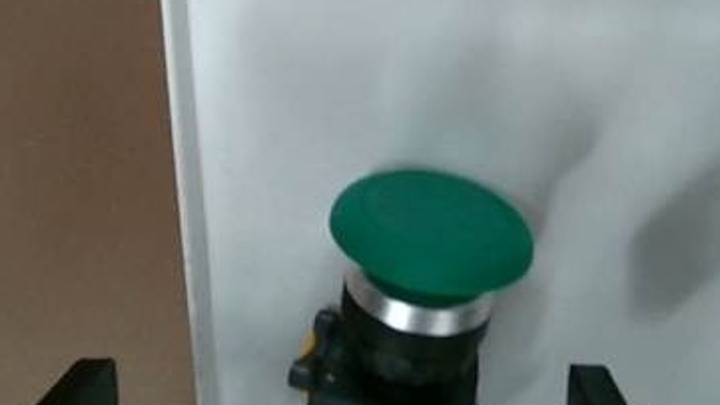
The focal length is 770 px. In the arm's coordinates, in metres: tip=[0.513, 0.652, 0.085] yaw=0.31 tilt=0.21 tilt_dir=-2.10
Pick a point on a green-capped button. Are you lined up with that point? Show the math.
Green-capped button: at (431, 238)
Going straight down, the gripper lands at: (367, 329)
Gap right in the image ≈ 0.015 m
Gap up in the image ≈ 0.024 m
Image right, in the arm's axes = (cos(yaw), sin(yaw)) = (cos(0.31), sin(0.31)) = (0.952, 0.305)
Image up, in the arm's axes = (-sin(yaw), cos(yaw)) = (-0.305, 0.952)
Move = gap right · image right + gap up · image up = 0.015 · (0.952, 0.305) + 0.024 · (-0.305, 0.952) = (0.007, 0.027) m
New position = tip + move = (0.513, 0.652) + (0.007, 0.027) = (0.520, 0.679) m
Length of the move = √(0.007² + 0.027²) = 0.028 m
Lined up (within 0.02 m)? 0.028 ≥ 0.02, so no
